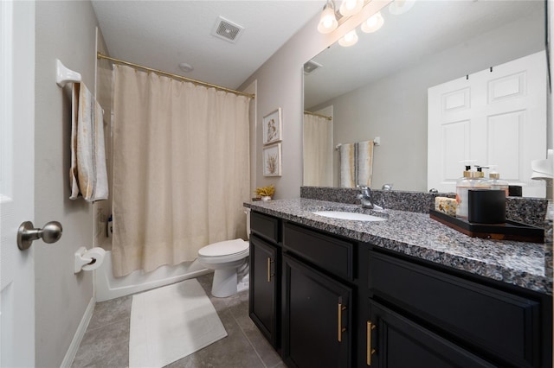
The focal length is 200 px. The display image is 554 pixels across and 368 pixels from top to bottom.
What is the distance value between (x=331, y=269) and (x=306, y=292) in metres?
0.21

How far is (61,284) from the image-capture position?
101cm

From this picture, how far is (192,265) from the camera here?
208 centimetres

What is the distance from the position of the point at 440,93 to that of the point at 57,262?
2.04 metres

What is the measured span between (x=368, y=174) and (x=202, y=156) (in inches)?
64.0

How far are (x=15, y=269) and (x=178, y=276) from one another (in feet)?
5.96

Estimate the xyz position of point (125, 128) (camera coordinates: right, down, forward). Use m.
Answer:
(-1.35, -0.50, 1.75)

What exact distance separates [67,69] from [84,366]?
1.59m

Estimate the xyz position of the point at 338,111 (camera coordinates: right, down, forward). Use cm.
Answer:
(44, -53, 143)

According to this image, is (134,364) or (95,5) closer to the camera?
(134,364)

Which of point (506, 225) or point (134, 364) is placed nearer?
point (506, 225)

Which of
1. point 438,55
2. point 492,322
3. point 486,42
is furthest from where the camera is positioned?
point 438,55

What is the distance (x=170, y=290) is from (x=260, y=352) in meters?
1.10

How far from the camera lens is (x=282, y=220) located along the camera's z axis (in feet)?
3.39

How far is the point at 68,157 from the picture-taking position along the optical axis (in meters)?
1.12

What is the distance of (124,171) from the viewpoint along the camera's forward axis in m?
1.76

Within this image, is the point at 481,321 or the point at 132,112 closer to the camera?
the point at 481,321

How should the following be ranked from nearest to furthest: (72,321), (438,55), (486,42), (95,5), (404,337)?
(404,337), (486,42), (438,55), (72,321), (95,5)

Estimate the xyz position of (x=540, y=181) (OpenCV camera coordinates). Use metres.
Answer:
(0.92, -0.01, 0.69)

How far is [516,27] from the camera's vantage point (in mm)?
743

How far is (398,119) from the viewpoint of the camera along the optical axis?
1.10 m

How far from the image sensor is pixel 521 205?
0.69 metres

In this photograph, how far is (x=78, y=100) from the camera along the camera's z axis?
3.57 ft
